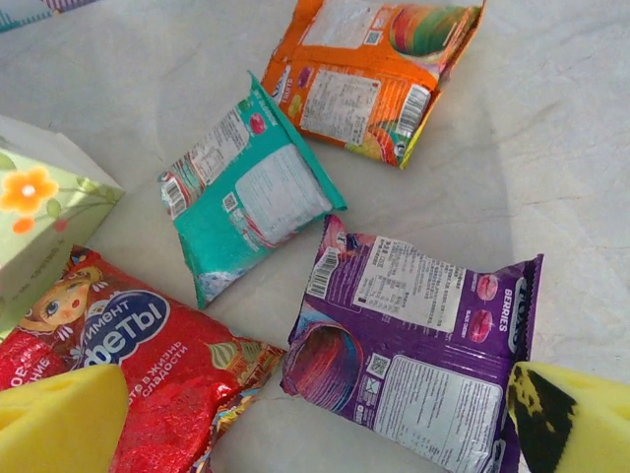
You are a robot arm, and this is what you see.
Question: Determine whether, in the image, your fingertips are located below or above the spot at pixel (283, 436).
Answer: In the image, the fingertips are above the spot at pixel (283, 436).

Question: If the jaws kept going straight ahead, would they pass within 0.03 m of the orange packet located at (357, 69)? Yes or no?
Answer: No.

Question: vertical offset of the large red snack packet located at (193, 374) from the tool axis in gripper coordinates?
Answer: In gripper coordinates, the vertical correction needed to align with the large red snack packet located at (193, 374) is 0.126 m down.

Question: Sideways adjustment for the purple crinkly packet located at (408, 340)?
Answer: The left/right displacement of the purple crinkly packet located at (408, 340) relative to the tool tip is 0.053 m to the right.

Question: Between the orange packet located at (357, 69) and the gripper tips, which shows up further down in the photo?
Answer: The gripper tips are further down in the photo.

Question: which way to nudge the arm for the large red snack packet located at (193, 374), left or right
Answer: To bring the tool in line with the large red snack packet located at (193, 374), nudge it left.

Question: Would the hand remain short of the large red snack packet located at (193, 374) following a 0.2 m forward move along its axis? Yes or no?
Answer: No.

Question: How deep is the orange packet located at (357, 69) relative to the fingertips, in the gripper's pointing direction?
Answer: Moving straight along its axis, the tool tip reaches the level of the orange packet located at (357, 69) after 0.250 m.

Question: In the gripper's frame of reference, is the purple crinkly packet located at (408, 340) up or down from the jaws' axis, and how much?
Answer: In gripper coordinates, the vertical correction needed to align with the purple crinkly packet located at (408, 340) is 0.077 m down.

